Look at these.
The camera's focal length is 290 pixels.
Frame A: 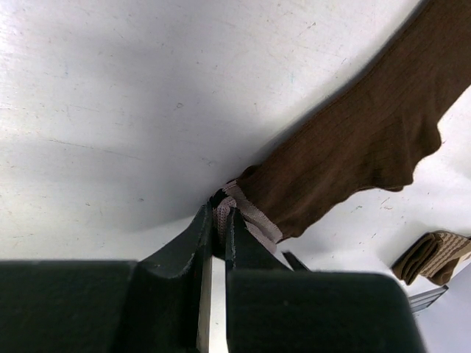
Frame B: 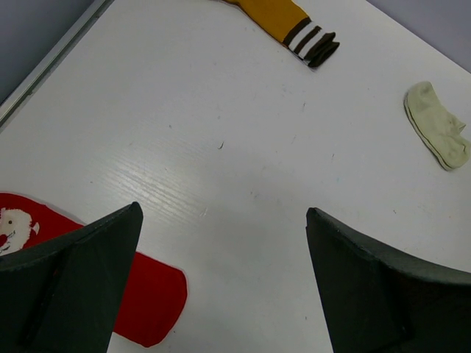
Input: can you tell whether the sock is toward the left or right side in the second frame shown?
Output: left
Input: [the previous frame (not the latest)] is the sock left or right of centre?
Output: right
